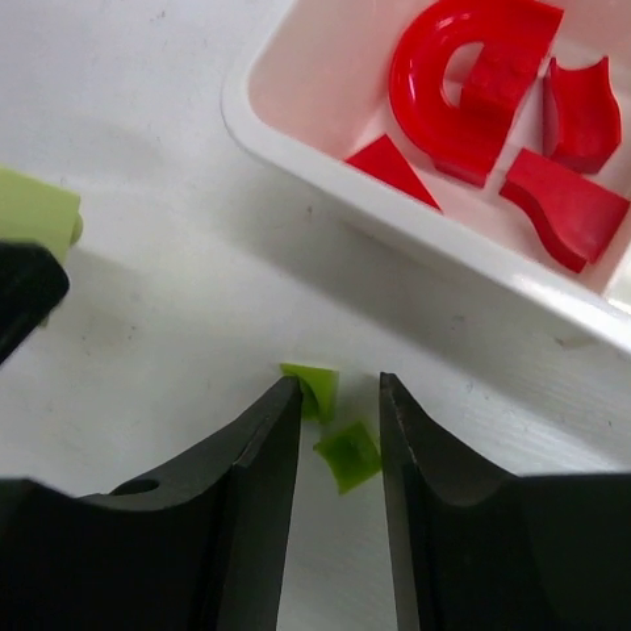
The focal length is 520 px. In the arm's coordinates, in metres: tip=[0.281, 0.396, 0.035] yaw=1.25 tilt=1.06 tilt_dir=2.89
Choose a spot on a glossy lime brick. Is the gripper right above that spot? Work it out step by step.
Glossy lime brick: at (350, 452)
Where the gripper would land: (344, 388)
Gap right in the image: about 0.001 m
Gap up in the image: about -0.020 m
Image right, in the arm's axes = (cos(yaw), sin(yaw)) = (cos(1.25), sin(1.25)) = (0.315, 0.949)
Image up, in the arm's axes = (-sin(yaw), cos(yaw)) = (-0.949, 0.315)
Move = gap right * image right + gap up * image up = 0.001 * (0.315, 0.949) + (-0.020) * (-0.949, 0.315) = (0.019, -0.005) m
New position = tip + move = (0.281, 0.396) + (0.019, -0.005) = (0.300, 0.391) m
Distance to move = sqrt(0.019^2 + (-0.005)^2) = 0.01965 m
Lined up (within 0.02 m)? 0.01965 < 0.02, so yes
